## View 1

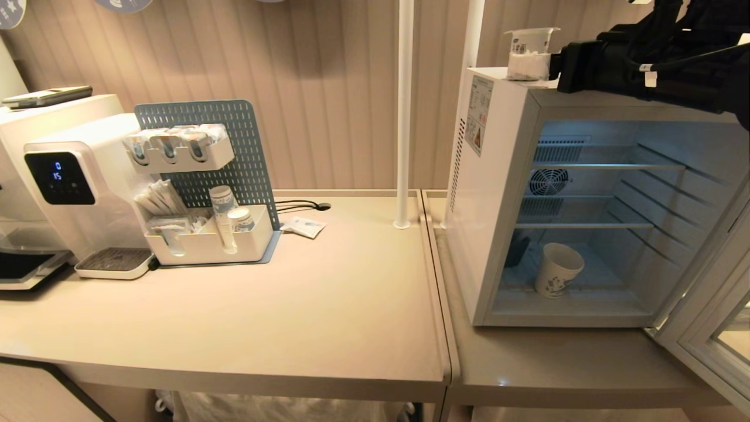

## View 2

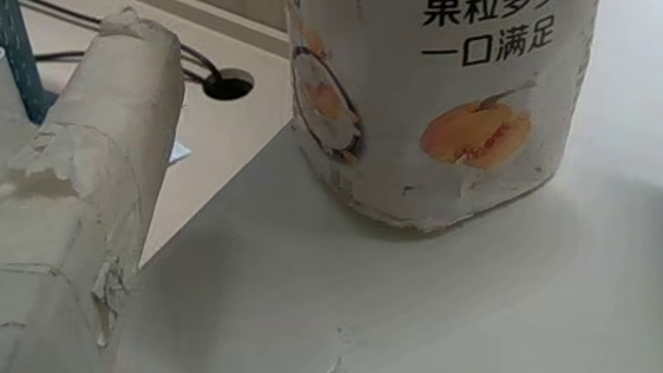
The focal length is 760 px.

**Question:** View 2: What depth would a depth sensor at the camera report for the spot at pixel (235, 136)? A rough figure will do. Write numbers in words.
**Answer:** eighty-five centimetres

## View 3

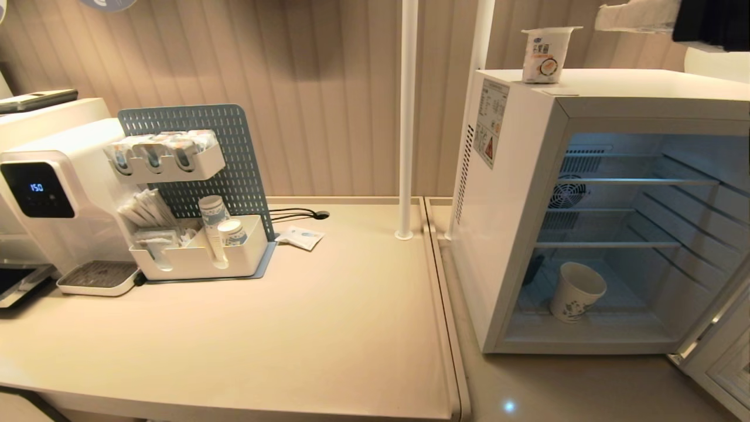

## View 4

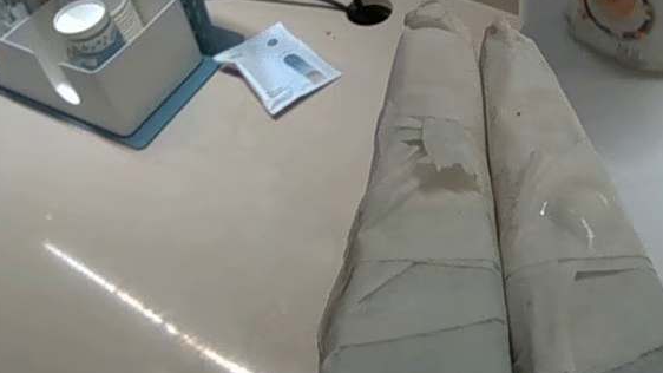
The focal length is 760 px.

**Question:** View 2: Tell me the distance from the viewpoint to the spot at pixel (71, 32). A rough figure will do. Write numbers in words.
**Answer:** ninety-eight centimetres

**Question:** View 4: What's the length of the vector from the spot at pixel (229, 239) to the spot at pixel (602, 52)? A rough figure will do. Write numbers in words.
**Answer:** sixty centimetres

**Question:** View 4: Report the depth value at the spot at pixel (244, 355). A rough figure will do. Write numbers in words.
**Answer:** seventy centimetres

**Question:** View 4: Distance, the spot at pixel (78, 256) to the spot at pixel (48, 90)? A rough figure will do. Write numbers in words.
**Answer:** twenty-two centimetres

